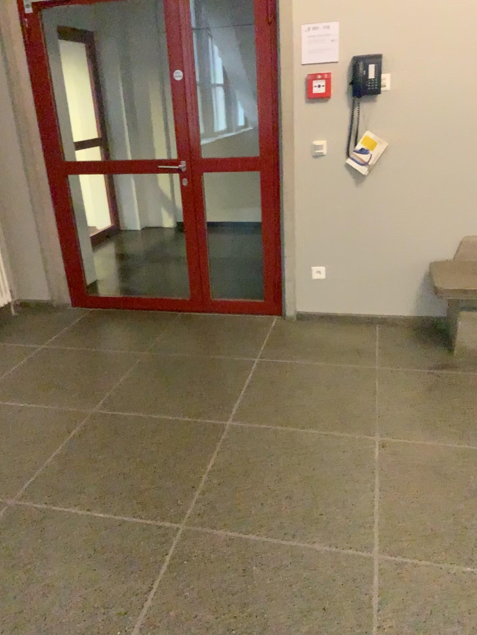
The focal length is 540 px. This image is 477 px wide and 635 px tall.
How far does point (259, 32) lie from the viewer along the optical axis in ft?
10.3

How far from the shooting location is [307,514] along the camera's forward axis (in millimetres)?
1996

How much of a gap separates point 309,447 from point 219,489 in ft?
1.55

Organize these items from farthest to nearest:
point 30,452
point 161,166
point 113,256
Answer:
1. point 113,256
2. point 161,166
3. point 30,452

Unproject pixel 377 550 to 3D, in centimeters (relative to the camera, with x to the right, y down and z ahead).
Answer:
(47, 79, 183)

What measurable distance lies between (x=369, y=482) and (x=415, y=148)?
1990mm

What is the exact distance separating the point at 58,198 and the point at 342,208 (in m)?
2.03

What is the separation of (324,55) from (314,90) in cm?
19

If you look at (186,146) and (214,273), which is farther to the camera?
(214,273)

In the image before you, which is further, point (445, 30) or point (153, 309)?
point (153, 309)

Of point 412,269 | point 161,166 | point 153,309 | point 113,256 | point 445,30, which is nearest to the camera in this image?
point 445,30

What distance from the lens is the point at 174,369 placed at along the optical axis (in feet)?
10.3

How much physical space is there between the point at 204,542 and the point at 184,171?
7.99ft

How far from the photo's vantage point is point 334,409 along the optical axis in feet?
8.71

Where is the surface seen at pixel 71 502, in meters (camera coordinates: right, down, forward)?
(-0.66, 0.73, 2.12)

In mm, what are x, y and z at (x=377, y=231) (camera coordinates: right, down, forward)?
(878, -545, 3374)

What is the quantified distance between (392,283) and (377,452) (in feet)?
4.83

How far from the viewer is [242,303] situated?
3897 mm

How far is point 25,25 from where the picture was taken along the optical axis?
136 inches

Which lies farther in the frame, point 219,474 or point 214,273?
point 214,273

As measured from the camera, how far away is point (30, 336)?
368 cm

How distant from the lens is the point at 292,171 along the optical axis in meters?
3.37

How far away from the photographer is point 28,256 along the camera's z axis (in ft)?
13.4
